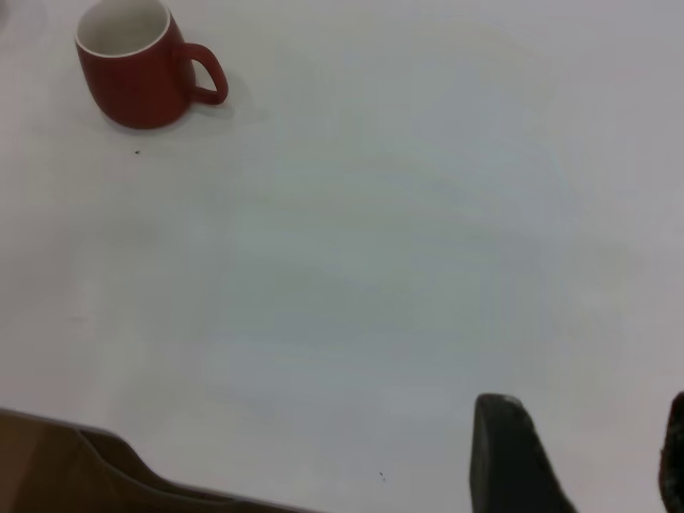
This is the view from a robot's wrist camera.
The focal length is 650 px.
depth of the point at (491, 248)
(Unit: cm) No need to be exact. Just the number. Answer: 53
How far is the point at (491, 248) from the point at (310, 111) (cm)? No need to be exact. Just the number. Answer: 21
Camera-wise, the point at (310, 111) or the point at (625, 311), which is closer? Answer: point at (625, 311)
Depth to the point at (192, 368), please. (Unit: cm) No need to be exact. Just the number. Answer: 49
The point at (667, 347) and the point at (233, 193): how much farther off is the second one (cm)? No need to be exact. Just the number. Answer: 8
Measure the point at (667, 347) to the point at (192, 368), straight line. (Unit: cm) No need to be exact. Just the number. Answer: 35
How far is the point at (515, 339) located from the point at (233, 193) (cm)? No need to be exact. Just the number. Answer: 26
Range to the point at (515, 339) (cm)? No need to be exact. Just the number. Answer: 49
